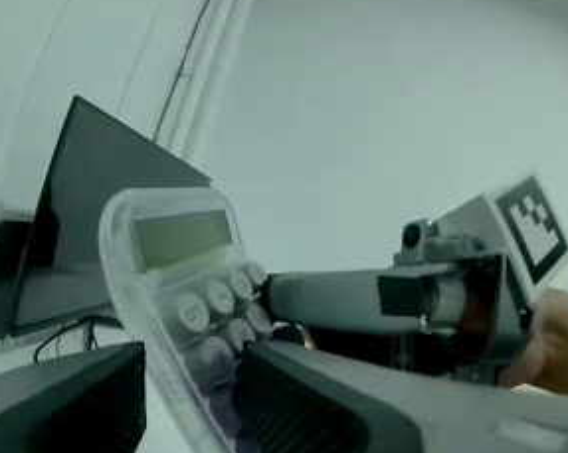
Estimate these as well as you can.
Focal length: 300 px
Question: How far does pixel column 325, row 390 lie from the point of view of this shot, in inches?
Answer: 3.2

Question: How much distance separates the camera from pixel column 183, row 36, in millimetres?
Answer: 904

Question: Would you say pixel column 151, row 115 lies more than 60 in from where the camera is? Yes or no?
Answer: No.

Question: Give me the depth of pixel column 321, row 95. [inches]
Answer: 50.5

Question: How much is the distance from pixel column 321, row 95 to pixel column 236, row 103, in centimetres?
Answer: 38.3

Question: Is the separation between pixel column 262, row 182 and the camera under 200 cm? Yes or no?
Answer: Yes.

